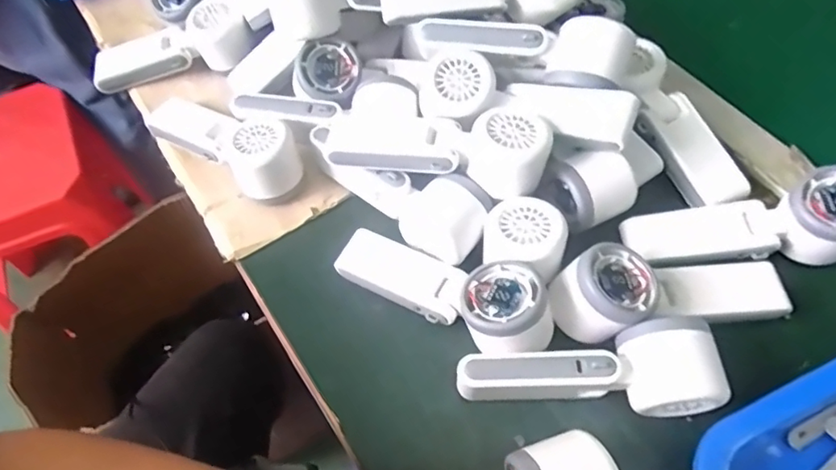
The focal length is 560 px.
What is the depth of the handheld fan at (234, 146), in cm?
49.9
